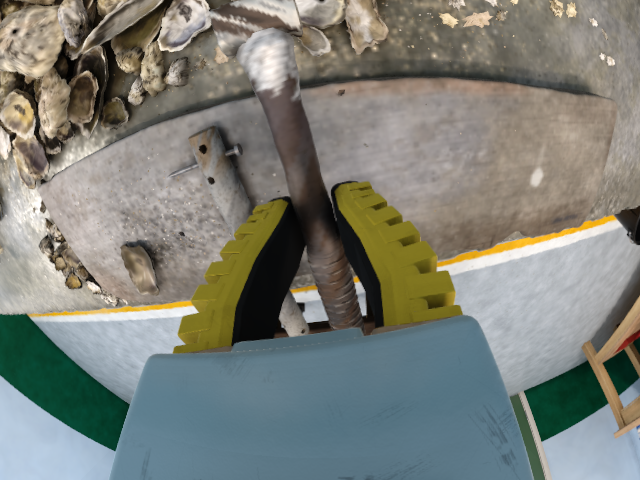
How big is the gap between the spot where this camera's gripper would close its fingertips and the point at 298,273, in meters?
0.129

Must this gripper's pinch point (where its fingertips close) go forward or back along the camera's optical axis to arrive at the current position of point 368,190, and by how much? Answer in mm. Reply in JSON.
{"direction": "back", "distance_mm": 21}

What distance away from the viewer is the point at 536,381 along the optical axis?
172.5cm

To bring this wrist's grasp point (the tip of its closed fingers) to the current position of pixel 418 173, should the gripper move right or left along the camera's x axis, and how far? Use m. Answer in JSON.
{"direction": "right", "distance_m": 0.077}

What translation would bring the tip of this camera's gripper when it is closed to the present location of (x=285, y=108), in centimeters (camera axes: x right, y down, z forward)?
(-1.2, -4.0, -4.0)

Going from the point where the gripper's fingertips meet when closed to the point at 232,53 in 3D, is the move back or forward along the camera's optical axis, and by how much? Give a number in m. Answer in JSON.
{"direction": "back", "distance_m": 0.052}

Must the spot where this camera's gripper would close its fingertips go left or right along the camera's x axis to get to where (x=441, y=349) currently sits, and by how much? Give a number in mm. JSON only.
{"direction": "right", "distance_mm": 23}

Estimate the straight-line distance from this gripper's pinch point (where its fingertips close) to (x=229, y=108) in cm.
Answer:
10.6

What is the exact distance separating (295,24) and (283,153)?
0.053 metres

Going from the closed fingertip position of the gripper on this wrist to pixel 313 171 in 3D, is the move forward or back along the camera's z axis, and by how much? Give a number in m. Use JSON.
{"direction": "back", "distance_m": 0.023}

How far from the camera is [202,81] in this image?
19.2cm

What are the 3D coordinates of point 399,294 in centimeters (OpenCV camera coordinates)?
(2.1, 1.4, 7.0)

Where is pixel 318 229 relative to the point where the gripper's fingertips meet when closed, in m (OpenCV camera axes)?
(0.001, 0.006, -0.010)

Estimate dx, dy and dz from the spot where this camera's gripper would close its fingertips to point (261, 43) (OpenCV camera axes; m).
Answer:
(-0.020, -0.060, -0.059)

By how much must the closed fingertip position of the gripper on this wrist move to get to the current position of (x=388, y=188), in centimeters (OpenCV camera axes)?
(5.4, -2.9, 6.9)

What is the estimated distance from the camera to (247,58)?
0.087 m

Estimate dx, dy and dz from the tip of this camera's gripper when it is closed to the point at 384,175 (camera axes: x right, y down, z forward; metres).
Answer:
(0.050, -0.038, 0.062)

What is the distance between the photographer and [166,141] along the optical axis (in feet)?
0.600

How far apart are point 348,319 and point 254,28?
159 mm
